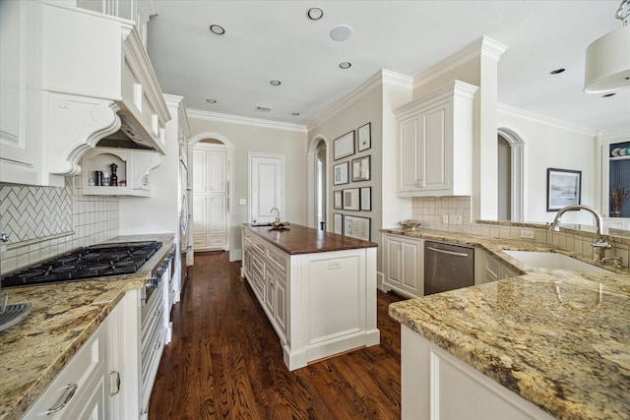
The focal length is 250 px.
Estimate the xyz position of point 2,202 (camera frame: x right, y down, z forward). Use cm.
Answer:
(-139, -4, 111)

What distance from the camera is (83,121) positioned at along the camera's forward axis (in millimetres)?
1069

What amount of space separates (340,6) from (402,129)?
1.63 meters

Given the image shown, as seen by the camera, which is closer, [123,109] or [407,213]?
[123,109]

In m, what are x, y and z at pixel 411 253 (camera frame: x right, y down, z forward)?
(1.13, 0.51, 2.90)

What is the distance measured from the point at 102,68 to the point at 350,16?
211 cm

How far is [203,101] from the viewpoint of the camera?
166 inches

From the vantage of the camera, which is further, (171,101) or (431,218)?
(431,218)

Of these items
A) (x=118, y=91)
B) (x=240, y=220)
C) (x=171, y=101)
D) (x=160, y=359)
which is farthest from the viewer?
(x=240, y=220)

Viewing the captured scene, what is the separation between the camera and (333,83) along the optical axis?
11.9ft

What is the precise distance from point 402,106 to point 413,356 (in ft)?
10.5

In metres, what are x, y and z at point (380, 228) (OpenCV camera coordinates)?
(0.88, 0.25, 3.36)

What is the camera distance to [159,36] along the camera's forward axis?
8.43 ft

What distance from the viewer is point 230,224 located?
16.3 ft

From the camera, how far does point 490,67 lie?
2750mm

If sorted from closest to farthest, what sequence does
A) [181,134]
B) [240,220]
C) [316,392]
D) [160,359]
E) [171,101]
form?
[316,392], [160,359], [171,101], [181,134], [240,220]

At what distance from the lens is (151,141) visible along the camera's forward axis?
1754 mm

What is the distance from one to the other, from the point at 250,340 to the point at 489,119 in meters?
3.36

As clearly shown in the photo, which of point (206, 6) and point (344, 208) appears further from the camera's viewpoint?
point (344, 208)

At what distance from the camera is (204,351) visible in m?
2.04

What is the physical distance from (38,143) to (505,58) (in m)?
4.23

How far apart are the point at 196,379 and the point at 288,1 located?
119 inches

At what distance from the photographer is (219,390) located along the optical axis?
1617mm
